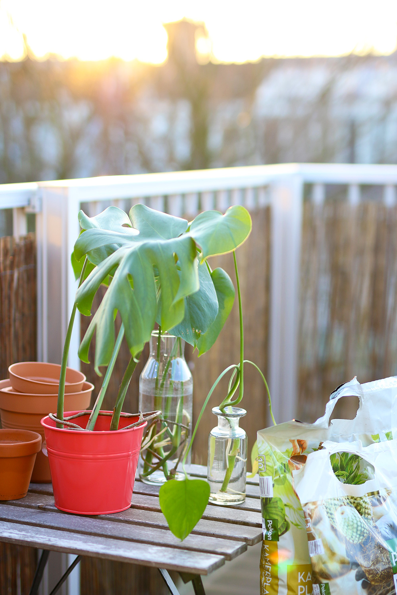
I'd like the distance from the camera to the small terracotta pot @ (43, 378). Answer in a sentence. I'd say 1.55 meters.
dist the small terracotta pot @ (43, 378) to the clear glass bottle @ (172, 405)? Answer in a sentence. I'd say 0.22 meters.
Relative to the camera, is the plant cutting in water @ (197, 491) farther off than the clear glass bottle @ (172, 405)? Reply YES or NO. NO
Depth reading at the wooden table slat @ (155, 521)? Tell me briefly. Approximately 1.29 meters.
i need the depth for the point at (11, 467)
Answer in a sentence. I'd estimate 1.34 meters.
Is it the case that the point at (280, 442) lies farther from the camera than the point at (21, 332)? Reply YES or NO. NO
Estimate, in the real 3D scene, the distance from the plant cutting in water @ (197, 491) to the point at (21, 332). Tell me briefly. Roughly 0.60 meters.
